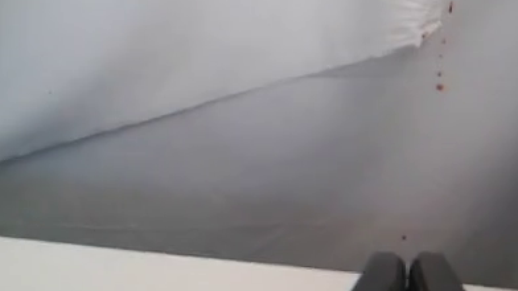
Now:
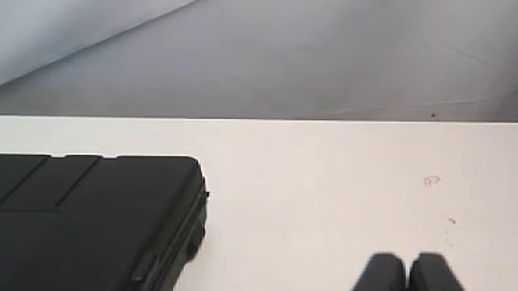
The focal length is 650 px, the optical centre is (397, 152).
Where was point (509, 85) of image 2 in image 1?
[481, 219]
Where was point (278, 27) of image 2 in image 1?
[259, 142]
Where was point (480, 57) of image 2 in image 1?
[455, 190]
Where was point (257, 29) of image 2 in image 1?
[238, 143]
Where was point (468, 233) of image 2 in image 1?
out of view
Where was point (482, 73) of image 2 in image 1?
[457, 205]
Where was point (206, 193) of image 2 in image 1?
out of view
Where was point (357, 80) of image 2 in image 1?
[332, 199]
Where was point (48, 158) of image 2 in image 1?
out of view
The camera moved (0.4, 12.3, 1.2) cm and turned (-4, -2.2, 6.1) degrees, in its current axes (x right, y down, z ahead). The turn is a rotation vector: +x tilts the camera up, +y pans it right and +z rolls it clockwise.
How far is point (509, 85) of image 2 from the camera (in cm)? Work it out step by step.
In image 1: (481, 219)
Lens distortion: small
With the camera's turn undone = (481, 219) rotated by (4, 2.2, -6.1) degrees = (510, 163)
Shift in y = 163 - 85 = 78 px
Pixels from centre = 163 - 152 = 11 px
Depth = (focal length × move down - pixels from centre × move ahead) / shift = (650 × 12.3 - 11 × 1.2) / 78 = (7995 - 13.2) / 78 = 7981.8 / 78 = 102.3 cm
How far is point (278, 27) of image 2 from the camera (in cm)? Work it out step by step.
In image 1: (259, 142)
Lens distortion: small
With the camera's turn undone = (259, 142) rotated by (4, 2.2, -6.1) degrees = (282, 110)
Shift in y = 110 - 27 = 83 px
Pixels from centre = 110 - 152 = -42 px
Depth = (focal length × move down - pixels from centre × move ahead) / shift = (650 × 12.3 - (-42) × 1.2) / 83 = (7995 - (-50.4)) / 83 = 8045.4 / 83 = 96.9 cm
